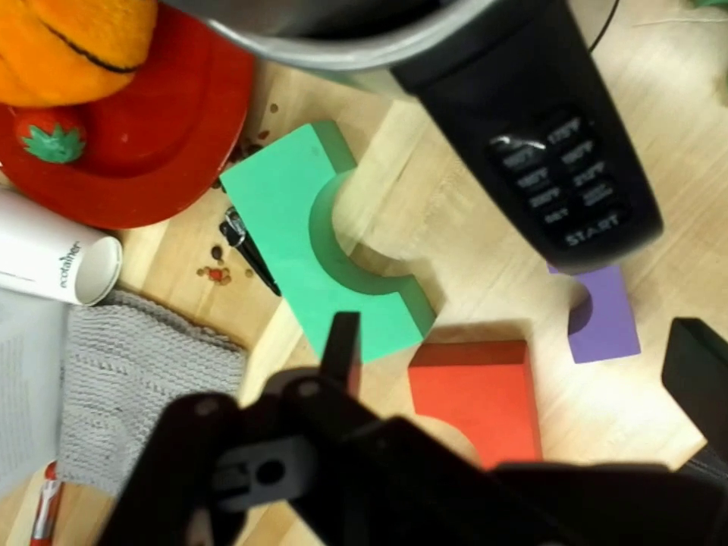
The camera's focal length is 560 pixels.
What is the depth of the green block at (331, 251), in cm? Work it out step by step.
Physical size ≈ 15.1 cm
Endpoints: (273, 143), (387, 354)
Size in the image = sqrt((387 - 273)^2 + (354 - 143)^2) = 240 px
Depth = focal length * physical size / size in the image = 560 * 15.1 / 240 = 35.2 cm
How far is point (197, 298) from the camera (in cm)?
43.7
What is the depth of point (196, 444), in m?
0.09
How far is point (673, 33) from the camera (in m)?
0.30
